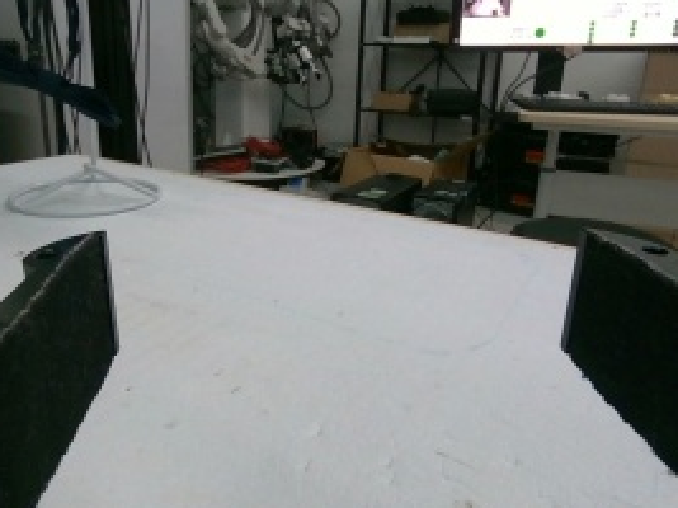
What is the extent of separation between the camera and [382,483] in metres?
0.187

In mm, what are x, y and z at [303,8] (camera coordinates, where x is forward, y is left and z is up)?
(3020, 202, 1363)

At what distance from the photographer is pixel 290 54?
290.0 centimetres

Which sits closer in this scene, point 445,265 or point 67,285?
point 67,285

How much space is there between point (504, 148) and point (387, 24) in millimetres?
1014

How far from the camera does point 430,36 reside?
2.909 meters

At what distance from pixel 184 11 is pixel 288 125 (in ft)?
4.398

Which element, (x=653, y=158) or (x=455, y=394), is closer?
(x=455, y=394)

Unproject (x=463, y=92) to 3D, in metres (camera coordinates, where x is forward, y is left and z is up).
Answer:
(2.874, -0.627, 0.826)

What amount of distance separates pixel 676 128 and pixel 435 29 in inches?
74.71

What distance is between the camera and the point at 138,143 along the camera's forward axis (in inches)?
58.72

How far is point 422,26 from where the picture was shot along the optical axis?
297.0cm

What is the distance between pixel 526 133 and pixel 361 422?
8.799 ft

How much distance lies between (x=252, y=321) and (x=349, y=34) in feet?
10.596

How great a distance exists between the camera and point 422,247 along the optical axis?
40.8 centimetres

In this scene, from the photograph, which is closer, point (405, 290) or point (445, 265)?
point (405, 290)

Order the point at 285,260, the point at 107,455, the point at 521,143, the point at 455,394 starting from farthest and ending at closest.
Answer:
the point at 521,143
the point at 285,260
the point at 455,394
the point at 107,455

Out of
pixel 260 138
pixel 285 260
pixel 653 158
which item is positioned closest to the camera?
pixel 285 260

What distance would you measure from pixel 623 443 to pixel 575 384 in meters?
0.037

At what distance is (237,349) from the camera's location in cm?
26.1

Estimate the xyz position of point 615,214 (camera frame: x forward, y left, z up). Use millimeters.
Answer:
(1778, -841, 122)

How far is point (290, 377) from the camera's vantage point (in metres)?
0.241

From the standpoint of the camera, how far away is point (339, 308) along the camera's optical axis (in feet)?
1.012
